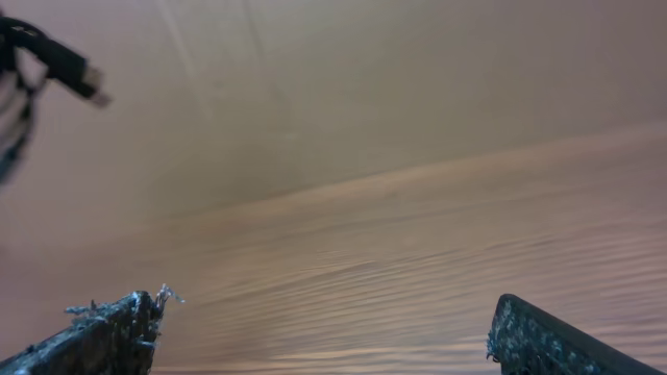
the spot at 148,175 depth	70.0 centimetres.
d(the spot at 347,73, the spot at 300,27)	10.5 centimetres.
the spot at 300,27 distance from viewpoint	54.8 centimetres.
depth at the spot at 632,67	51.2 centimetres.
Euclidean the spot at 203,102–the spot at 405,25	37.6 centimetres.
